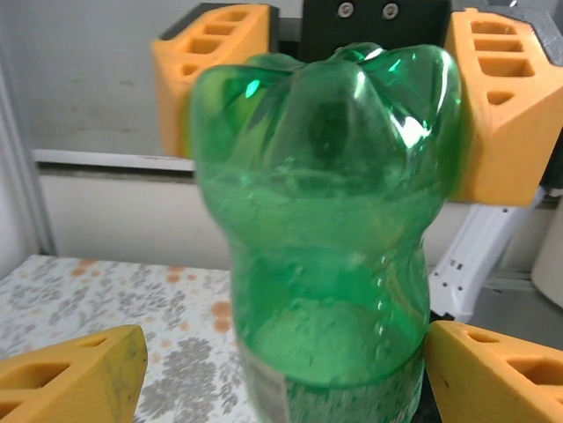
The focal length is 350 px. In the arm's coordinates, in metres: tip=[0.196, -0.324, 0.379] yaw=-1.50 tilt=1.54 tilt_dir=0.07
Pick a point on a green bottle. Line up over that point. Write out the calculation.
Green bottle: at (329, 159)
Spot straight below the gripper: (284, 340)
Gap right in the image ≈ 0.005 m
Gap up in the image ≈ -0.012 m (measured in the arm's xy plane; from this camera angle, the point appears above the landing spot)
Image right, in the arm's axes = (cos(yaw), sin(yaw)) = (cos(-1.50), sin(-1.50)) = (0.071, -0.997)
Image up, in the arm's axes = (-sin(yaw), cos(yaw)) = (0.997, 0.071)
Move = gap right × image right + gap up × image up = 0.005 × (0.071, -0.997) + (-0.012) × (0.997, 0.071) = (-0.012, -0.006) m
Target = tip + move = (0.196, -0.324) + (-0.012, -0.006) = (0.184, -0.330) m
Distance to move = √((-0.012)² + (-0.006)²) = 0.013 m
Lined up to begin with (within 0.02 m)? 0.013 < 0.02, so yes
